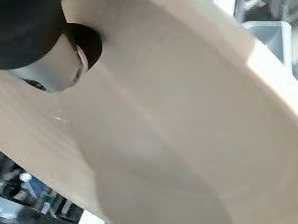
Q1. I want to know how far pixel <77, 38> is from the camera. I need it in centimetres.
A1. 11.5

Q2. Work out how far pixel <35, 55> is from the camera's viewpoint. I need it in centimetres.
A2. 7.7

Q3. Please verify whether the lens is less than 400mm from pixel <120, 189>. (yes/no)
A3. Yes.

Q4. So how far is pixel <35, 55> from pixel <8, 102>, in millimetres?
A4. 134

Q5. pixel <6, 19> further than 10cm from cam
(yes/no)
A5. No.

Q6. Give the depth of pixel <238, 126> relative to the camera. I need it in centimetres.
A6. 12.7

